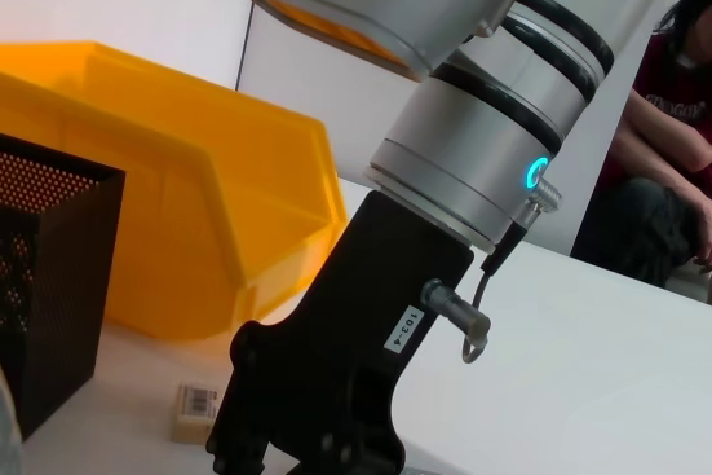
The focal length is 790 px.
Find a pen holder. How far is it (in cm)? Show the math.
Location: (53, 351)
Endpoints: (62, 153), (62, 404)
Apparent span = 404 - 153 = 251 px
Actual span ≈ 11.6 cm
Depth = focal length · actual span / apparent span = 790 · 11.6 / 251 = 36.5 cm
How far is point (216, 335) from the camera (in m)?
0.47
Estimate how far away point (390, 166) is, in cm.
26.6
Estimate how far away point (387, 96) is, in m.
0.84
